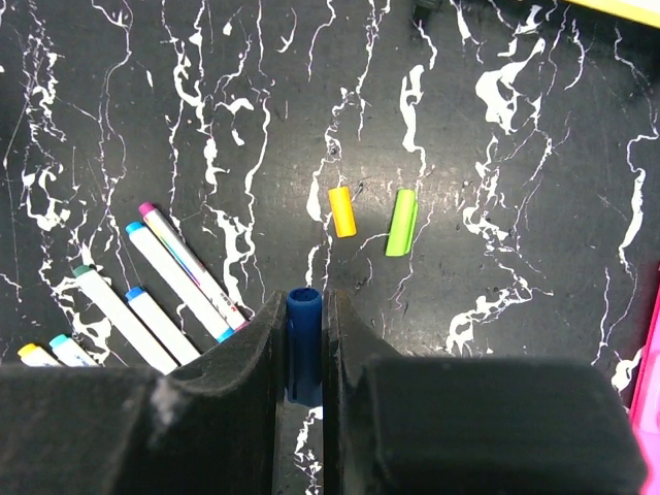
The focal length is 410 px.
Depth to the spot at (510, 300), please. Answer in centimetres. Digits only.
25.7
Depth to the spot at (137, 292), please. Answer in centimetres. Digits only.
26.5
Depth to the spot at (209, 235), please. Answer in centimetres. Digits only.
26.6
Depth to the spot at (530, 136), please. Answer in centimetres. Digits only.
24.7
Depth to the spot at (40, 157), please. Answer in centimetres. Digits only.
26.9
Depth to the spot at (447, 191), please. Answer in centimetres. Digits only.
25.3
